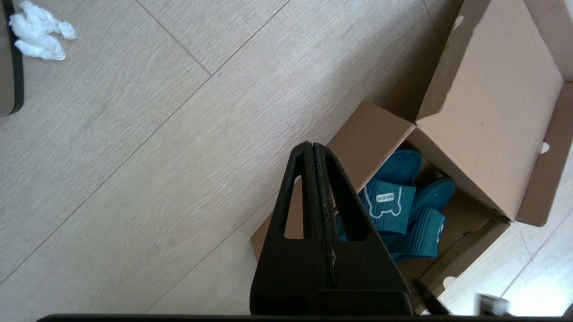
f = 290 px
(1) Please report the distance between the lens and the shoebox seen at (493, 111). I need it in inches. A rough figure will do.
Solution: 17 in
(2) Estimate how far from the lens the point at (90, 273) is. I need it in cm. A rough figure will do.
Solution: 45 cm
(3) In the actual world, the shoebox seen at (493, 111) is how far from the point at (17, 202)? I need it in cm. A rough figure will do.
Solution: 67 cm
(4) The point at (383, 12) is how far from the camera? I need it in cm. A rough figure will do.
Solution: 42 cm
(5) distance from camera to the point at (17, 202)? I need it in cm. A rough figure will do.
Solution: 38 cm
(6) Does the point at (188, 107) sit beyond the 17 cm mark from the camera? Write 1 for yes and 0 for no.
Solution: 1
